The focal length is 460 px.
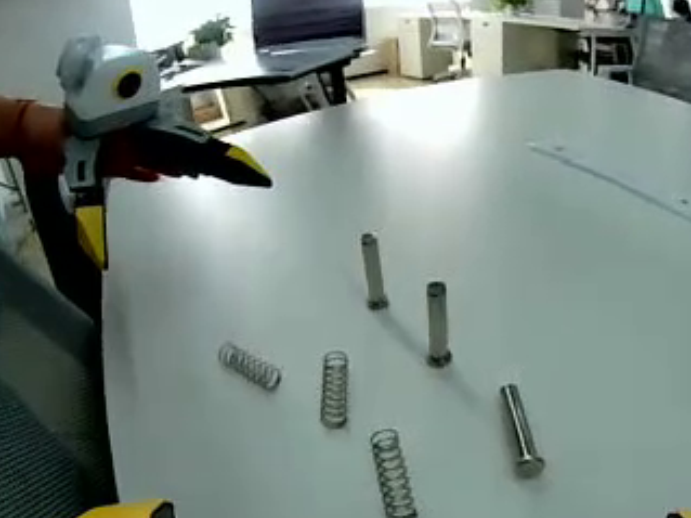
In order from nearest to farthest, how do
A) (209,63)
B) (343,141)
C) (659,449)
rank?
(659,449) → (343,141) → (209,63)

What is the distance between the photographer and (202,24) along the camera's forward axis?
2.810 m

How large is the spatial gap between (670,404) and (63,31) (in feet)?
14.080

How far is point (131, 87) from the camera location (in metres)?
0.304

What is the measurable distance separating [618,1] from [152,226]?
4.472 meters

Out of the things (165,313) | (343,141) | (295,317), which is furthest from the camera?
(343,141)

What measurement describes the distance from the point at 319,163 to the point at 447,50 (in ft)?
13.798

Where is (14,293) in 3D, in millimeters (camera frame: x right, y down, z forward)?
(-284, 22, 316)

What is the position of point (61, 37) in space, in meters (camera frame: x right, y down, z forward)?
(-2.424, -1.866, 2.992)

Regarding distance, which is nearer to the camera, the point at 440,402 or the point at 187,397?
the point at 440,402

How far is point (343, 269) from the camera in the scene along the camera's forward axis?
0.394m

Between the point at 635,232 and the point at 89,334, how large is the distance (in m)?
0.530

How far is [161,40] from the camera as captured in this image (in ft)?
11.381

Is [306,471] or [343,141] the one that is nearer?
[306,471]

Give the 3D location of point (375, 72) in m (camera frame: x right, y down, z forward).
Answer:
(0.277, -1.993, 4.624)

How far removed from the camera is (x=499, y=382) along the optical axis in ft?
0.863

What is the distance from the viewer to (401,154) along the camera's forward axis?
0.612m

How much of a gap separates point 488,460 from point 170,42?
4203 millimetres

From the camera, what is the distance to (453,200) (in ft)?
1.564

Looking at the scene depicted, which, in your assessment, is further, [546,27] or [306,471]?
[546,27]

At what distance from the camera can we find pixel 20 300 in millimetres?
321

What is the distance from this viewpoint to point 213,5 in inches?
138.90

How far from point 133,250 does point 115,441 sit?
277 mm
